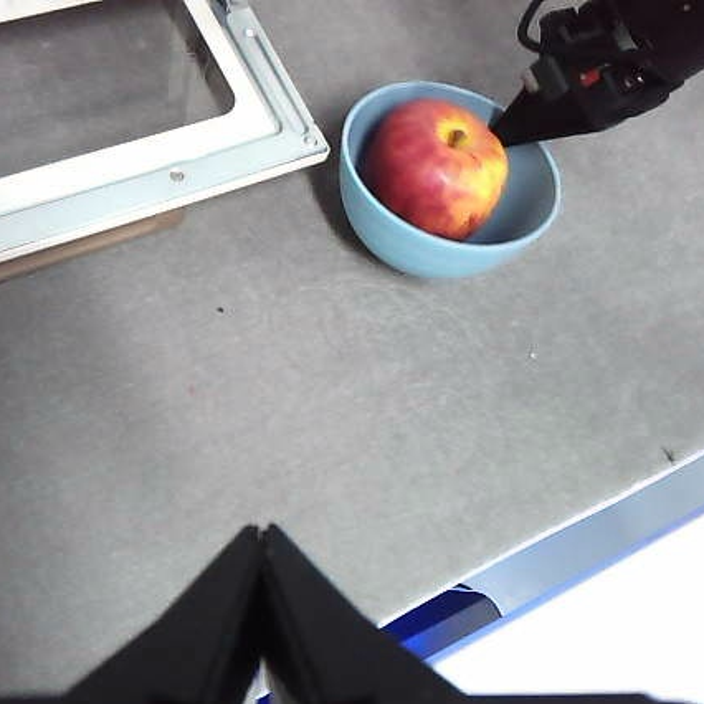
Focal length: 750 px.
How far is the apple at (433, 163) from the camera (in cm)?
40.7
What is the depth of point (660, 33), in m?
0.345
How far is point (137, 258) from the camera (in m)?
0.410
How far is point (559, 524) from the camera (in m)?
0.411
